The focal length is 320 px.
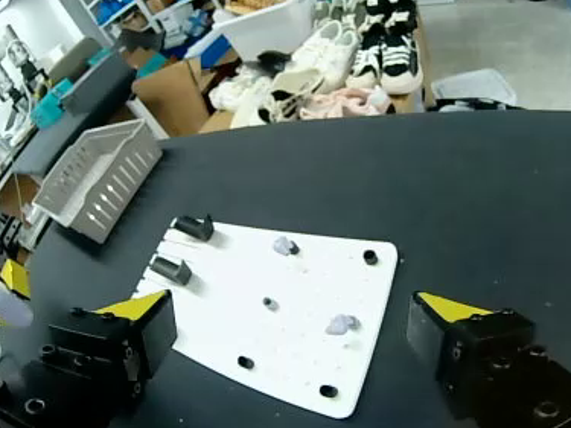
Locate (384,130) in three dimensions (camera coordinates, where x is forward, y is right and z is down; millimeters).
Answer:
(375, 123, -102)

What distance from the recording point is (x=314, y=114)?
2.352 feet

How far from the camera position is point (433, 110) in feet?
3.65

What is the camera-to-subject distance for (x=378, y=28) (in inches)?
34.28

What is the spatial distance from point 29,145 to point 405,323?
2598 millimetres

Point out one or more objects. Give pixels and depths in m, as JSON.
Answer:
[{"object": "board", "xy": [311, 267], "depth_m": 0.302}]

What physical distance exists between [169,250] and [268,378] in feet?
0.72

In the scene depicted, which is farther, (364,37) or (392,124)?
(364,37)

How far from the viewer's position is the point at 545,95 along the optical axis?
1127 mm

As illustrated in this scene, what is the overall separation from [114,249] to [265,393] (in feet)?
1.16

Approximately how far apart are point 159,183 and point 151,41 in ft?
12.30

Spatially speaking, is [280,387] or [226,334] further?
[226,334]

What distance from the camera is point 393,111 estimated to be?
70.4cm

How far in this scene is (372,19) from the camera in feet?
3.14

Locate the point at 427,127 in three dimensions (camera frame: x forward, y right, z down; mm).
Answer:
(348, 170, -101)

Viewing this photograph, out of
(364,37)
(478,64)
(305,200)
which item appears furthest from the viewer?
(478,64)

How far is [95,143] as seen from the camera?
0.72m

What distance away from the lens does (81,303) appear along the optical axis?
1.414ft
